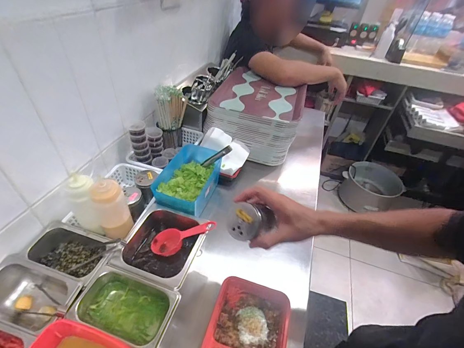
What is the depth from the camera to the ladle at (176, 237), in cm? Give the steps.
Edge pixels: (158, 255), (210, 221)
Actual span parallel to the image plane: about 14.6 cm
Span in the image = sqrt((210 - 158)^2 + (255 - 221)^2) = 62 px
Focal length: about 240 px
Depth = focal length * actual span / span in the image = 240 * 14.6 / 62 = 56.5 cm
